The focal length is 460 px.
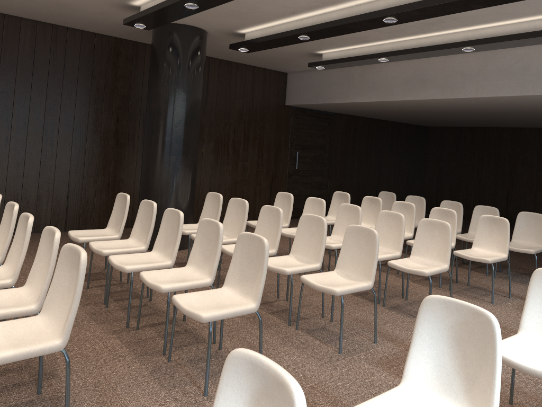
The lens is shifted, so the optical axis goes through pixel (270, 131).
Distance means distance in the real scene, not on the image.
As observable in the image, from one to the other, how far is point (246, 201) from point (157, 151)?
1.73 meters

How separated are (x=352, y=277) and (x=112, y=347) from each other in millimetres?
1966

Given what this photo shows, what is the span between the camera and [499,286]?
19.0 feet

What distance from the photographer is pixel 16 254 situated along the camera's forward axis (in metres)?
3.50

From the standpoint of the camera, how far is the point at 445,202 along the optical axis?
24.0 feet

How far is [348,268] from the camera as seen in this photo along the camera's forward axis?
13.3 feet

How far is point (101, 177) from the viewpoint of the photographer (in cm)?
752

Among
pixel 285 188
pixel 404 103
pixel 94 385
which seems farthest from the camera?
pixel 285 188

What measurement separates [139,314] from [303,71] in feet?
22.1

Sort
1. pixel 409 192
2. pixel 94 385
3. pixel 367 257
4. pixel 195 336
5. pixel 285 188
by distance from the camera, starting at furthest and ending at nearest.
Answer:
pixel 409 192 > pixel 285 188 > pixel 367 257 > pixel 195 336 > pixel 94 385

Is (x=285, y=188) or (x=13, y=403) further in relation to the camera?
(x=285, y=188)

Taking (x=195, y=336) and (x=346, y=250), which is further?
(x=346, y=250)

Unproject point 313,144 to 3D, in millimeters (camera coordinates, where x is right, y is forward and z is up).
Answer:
(957, 10555, -287)

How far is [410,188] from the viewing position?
12943mm

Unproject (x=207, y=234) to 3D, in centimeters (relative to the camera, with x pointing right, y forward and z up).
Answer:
(-53, 387, -85)

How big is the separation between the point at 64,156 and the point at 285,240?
3.75m

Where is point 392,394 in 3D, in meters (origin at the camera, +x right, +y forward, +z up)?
(0.54, 2.06, -1.16)

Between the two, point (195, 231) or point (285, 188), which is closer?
point (195, 231)

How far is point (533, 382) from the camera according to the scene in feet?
10.8

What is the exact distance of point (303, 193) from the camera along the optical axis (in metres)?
10.4

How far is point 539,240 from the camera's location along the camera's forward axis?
6.19 meters

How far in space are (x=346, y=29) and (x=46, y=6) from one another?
389cm

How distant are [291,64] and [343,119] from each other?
271cm
